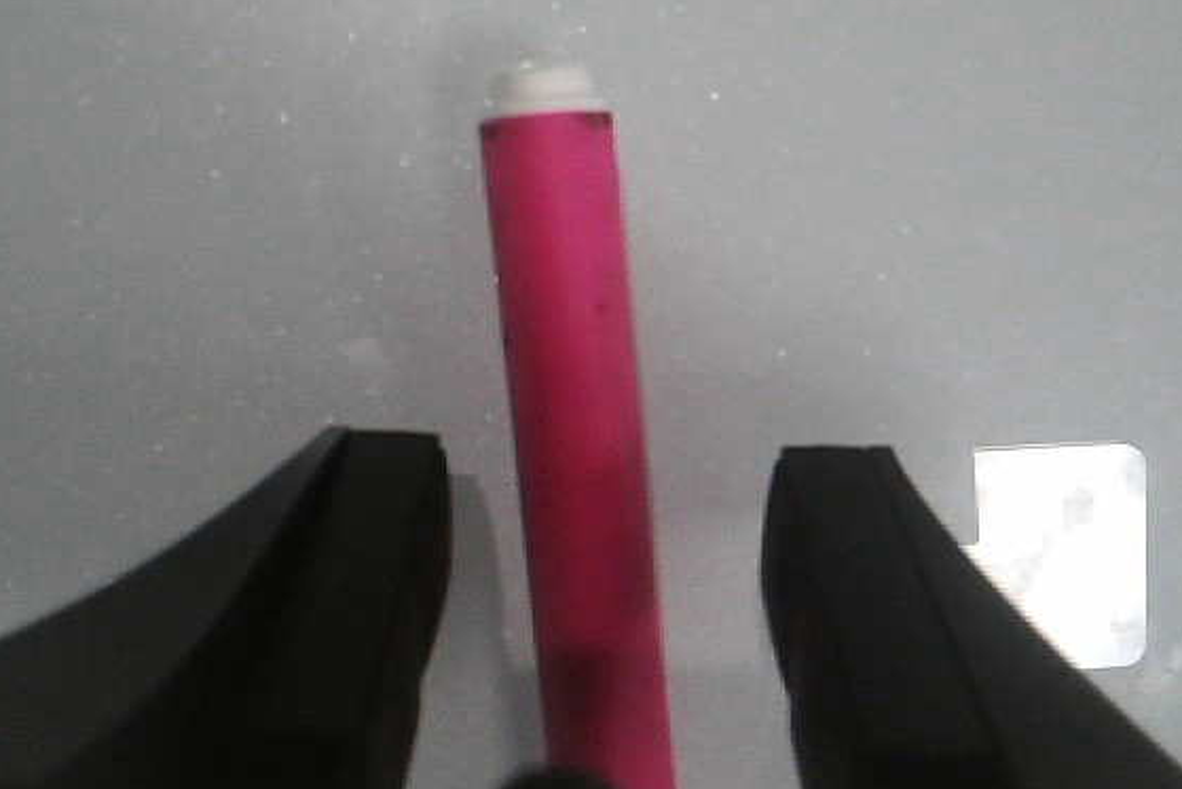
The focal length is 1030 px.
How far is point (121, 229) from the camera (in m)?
0.13
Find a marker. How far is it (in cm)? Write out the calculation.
Pixel: (557, 210)
Edge pixels: (516, 455), (644, 441)
Span in the image = √((644 - 516)² + (455 - 441)²) = 129 px
Actual span ≈ 1.5 cm
Depth = focal length · actual span / span in the image = 1030 · 1.5 / 129 = 12.0 cm
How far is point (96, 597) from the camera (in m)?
0.08
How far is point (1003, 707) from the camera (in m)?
0.07
